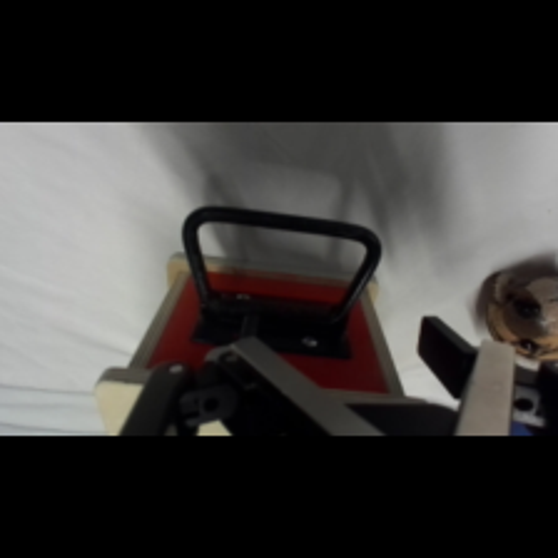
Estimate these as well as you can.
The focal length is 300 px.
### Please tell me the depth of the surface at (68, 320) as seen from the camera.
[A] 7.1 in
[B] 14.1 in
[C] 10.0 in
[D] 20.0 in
C

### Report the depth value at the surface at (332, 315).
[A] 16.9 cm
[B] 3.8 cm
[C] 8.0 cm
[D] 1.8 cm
A

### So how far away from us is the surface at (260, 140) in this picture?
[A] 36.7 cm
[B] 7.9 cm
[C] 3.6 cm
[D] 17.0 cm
D

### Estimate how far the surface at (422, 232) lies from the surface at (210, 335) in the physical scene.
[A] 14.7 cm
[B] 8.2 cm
A

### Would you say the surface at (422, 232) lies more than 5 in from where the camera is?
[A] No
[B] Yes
B

